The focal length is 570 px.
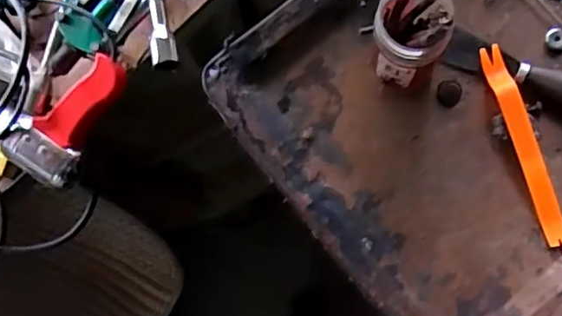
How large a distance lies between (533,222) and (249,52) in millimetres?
303

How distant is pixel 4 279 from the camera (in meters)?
1.041

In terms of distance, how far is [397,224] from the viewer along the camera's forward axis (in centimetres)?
50.7

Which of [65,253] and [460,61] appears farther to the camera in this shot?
[65,253]

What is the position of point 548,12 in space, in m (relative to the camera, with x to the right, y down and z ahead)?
(0.253, -0.138, 0.521)

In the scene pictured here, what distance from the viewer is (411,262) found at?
19.58 inches

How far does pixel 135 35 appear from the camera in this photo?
69.7 cm

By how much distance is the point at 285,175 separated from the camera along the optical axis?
0.516 m

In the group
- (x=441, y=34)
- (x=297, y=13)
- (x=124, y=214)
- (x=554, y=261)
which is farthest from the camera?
(x=124, y=214)

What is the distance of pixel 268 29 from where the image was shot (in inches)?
21.23

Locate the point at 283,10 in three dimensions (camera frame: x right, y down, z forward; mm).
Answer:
(3, -137, 540)

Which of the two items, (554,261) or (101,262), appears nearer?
(554,261)

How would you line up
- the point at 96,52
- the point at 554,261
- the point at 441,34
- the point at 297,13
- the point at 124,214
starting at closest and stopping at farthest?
1. the point at 441,34
2. the point at 554,261
3. the point at 297,13
4. the point at 96,52
5. the point at 124,214

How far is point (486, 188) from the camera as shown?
504mm

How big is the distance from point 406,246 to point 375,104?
134mm

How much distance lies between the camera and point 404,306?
1.575ft

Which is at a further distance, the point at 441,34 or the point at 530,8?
the point at 530,8

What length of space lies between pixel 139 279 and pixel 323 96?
584mm

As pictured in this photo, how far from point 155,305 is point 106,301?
0.088 m

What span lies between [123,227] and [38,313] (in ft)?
0.795

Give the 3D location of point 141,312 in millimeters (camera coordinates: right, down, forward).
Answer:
(-235, 263, 992)

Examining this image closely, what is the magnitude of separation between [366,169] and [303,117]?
77 mm

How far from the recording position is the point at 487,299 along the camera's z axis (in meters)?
0.486
